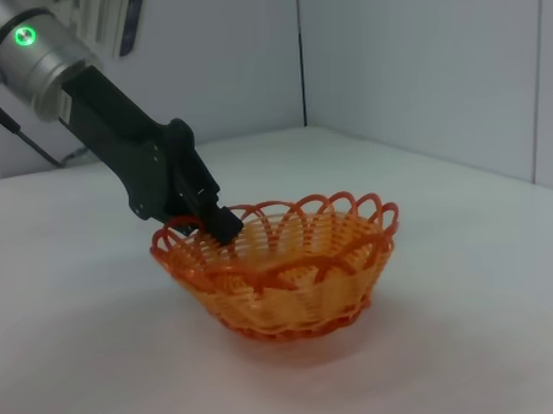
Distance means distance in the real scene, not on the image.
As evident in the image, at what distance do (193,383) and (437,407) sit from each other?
0.124 m

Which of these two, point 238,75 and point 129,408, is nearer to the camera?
point 129,408

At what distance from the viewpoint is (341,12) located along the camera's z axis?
0.905m

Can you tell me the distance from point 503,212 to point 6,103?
55.7 cm

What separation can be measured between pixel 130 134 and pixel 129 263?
0.143 metres

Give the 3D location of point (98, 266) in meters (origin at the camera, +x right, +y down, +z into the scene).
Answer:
(-0.132, 0.044, 0.559)

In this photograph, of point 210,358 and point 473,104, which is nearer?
point 210,358

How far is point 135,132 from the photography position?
1.473 ft

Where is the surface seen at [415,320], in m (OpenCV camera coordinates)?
(0.082, 0.067, 0.438)

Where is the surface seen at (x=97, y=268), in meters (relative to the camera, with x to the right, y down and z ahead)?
(-0.132, 0.046, 0.556)

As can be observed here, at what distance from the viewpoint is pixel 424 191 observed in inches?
26.88

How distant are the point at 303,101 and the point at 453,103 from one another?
298mm

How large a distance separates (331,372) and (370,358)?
25mm

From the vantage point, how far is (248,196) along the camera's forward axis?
70.8 centimetres

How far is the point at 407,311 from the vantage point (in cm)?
45.0

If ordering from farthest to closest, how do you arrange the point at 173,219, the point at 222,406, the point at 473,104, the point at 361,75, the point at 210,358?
the point at 361,75
the point at 473,104
the point at 173,219
the point at 210,358
the point at 222,406

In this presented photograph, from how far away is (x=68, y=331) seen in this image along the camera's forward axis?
46.0 cm

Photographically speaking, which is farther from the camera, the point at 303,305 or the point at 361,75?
the point at 361,75

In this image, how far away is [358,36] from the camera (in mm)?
884

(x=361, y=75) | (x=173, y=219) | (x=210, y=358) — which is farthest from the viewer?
(x=361, y=75)

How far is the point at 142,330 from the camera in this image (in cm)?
45.2

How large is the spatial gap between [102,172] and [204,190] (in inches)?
16.14

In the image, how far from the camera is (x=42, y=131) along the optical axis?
2.848ft
